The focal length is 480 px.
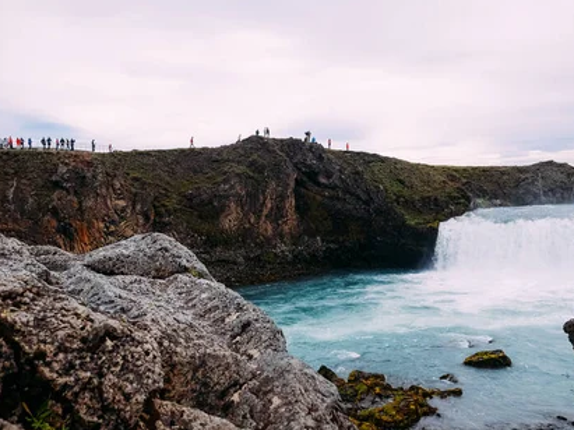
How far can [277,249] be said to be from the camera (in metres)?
60.2

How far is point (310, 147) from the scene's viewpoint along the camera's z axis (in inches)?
2658

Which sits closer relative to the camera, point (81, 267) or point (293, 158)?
point (81, 267)

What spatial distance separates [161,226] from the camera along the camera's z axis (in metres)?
55.2

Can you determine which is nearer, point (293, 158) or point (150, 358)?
point (150, 358)

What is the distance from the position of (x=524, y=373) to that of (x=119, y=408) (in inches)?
1000

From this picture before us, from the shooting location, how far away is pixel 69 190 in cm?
4934

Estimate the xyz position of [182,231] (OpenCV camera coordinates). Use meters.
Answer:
(-11.85, 1.90, 55.18)

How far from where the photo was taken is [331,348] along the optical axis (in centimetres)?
3145

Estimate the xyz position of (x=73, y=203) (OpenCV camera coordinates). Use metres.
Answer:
(-21.17, -1.10, 48.93)

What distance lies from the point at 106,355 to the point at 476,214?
80.0 metres

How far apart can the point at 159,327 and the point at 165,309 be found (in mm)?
811

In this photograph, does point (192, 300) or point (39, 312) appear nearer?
point (39, 312)

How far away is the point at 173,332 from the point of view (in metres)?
6.14

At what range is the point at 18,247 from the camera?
326 inches

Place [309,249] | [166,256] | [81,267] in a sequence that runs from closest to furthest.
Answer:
[81,267] < [166,256] < [309,249]

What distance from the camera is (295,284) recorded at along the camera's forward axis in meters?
56.5

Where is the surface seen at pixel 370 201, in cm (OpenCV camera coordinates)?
(1180, -180, 6713)

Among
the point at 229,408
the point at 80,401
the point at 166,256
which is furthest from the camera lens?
the point at 166,256

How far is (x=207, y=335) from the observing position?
6774mm

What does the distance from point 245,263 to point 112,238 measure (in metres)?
15.2

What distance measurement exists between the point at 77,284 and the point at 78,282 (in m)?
0.04

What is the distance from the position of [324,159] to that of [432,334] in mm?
38817
